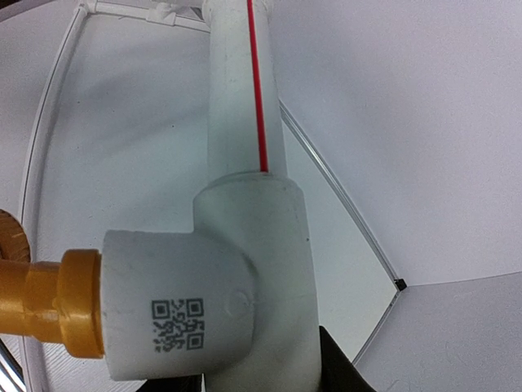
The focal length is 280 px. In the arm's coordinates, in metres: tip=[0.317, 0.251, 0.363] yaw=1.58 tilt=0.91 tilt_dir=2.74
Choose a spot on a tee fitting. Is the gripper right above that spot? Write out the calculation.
Tee fitting: pixel (212, 286)
Going straight down, the gripper lands at: (151, 301)
Gap right in the image: about -0.031 m, after correcting for the viewing angle (in raw pixels, the point is right of the landing spot)
Gap up in the image: about 0.017 m
Image right, in the arm's axes = (cos(yaw), sin(yaw)) = (cos(1.58), sin(1.58)) = (-0.009, 1.000)
Image up, in the arm's axes = (-sin(yaw), cos(yaw)) = (-1.000, -0.009)
Move = gap right * image right + gap up * image up = -0.031 * (-0.009, 1.000) + 0.017 * (-1.000, -0.009) = (-0.017, -0.031) m
New position = tip + move = (0.317, 0.251) + (-0.017, -0.031) = (0.300, 0.220) m
Length of the move = sqrt((-0.017)^2 + (-0.031)^2) = 0.035 m
Lined up (within 0.02 m)? 0.035 >= 0.02, so no
